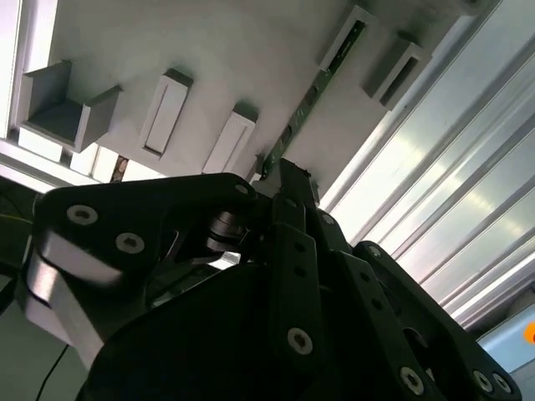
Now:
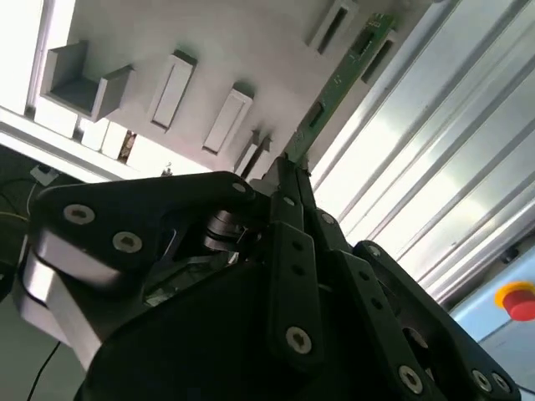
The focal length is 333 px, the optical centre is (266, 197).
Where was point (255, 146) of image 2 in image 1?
[259, 175]
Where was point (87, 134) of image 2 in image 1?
[75, 158]
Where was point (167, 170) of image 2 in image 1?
hidden
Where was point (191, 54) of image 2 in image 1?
[186, 73]
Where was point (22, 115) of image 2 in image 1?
[6, 139]
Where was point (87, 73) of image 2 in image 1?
[72, 95]
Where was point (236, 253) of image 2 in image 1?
moved
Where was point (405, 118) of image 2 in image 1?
[427, 139]
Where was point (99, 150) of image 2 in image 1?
[90, 175]
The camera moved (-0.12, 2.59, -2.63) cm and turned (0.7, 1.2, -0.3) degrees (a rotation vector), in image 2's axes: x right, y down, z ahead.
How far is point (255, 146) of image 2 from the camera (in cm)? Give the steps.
Same point in image 1: (259, 175)
Lens distortion: small
Without the rotation = (259, 175) rotated by (-0.7, -1.2, 0.3) degrees = (252, 179)
Disparity in y = 179 − 146 = 33 px
Pixels from centre = 179 − 197 = -18 px
Depth = (focal length × move down − pixels from centre × move ahead) ÷ disparity = (333 × 2.59 − (-18) × (-2.63)) ÷ 33 = (862.47 − 47.34) ÷ 33 = 815.13 ÷ 33 = 24.7 cm
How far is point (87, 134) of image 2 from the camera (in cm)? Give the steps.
Same point in image 1: (75, 158)
Lens distortion: small
Without the rotation = (75, 158) rotated by (-0.7, -1.2, 0.3) degrees = (66, 161)
Disparity in y = 161 − 134 = 27 px
Pixels from centre = 161 − 197 = -36 px
Depth = (focal length × move down − pixels from centre × move ahead) ÷ disparity = (333 × 2.59 − (-36) × (-2.63)) ÷ 27 = (862.47 − 94.68) ÷ 27 = 767.79 ÷ 27 = 28.4 cm
